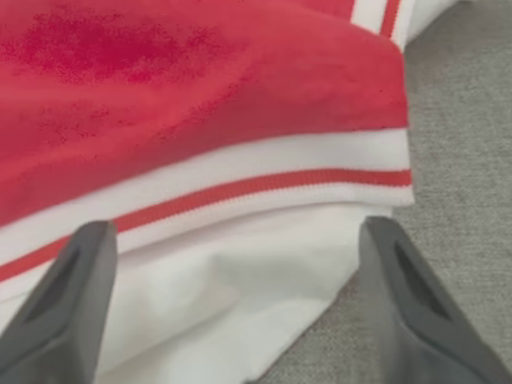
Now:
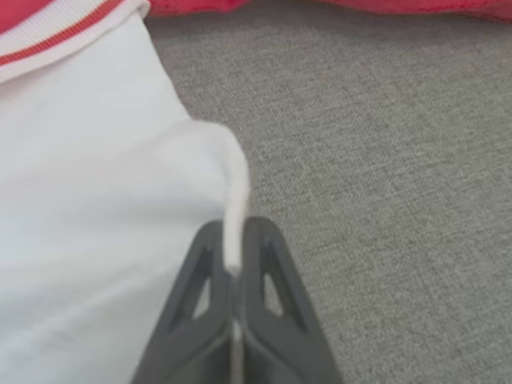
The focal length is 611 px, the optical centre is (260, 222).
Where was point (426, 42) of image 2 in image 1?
out of view
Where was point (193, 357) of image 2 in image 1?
on the gripper
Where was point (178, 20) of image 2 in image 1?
out of view
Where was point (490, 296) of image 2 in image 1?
out of view
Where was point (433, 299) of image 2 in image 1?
out of view
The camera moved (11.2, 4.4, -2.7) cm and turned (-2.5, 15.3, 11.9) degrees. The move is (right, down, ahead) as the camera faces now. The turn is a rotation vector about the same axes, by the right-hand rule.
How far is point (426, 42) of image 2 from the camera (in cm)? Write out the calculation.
Same point in image 1: out of view, so can't triangulate
Depth by eye ≈ 20.3 cm
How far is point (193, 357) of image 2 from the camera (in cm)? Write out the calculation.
Same point in image 1: it moves with the camera, so can't triangulate
Depth by eye ≈ 7.7 cm
